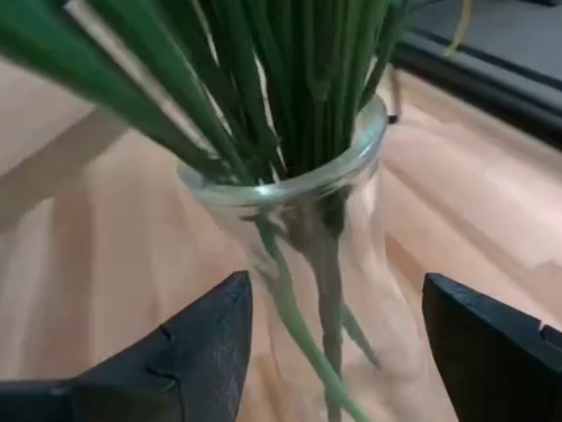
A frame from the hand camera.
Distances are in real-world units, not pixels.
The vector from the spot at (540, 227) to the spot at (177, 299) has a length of 21.6 cm.
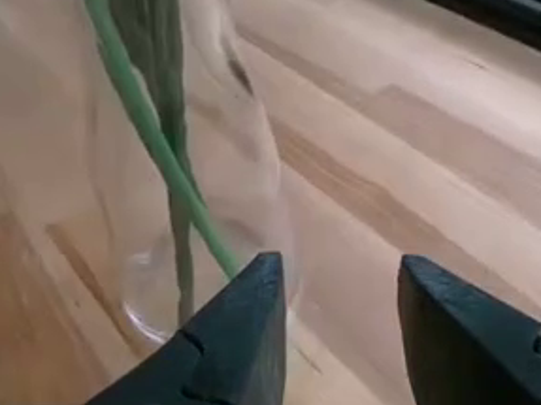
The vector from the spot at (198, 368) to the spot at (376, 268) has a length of 14.8 cm.
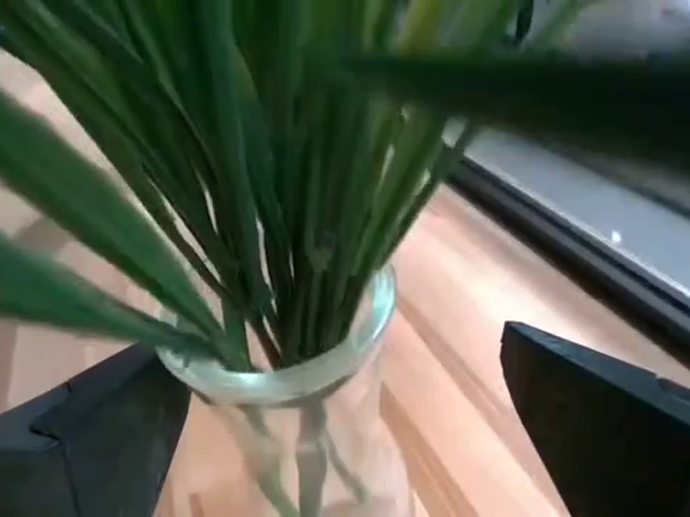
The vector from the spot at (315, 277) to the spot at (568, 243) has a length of 22.5 cm.
